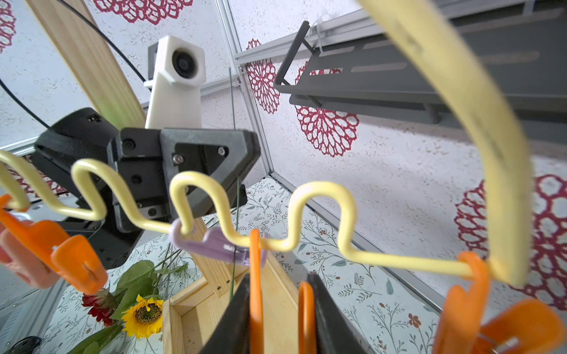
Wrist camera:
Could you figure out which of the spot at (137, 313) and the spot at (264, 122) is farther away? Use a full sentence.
Between the spot at (137, 313) and the spot at (264, 122), the one lying at greater depth is the spot at (264, 122).

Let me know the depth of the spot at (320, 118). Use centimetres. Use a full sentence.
In camera coordinates, the spot at (320, 118) has a depth of 46.7 centimeters.

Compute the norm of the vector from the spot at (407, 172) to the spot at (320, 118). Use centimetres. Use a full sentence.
The straight-line distance between the spot at (407, 172) and the spot at (320, 118) is 21.5 centimeters.

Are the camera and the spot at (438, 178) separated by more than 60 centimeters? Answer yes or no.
No.

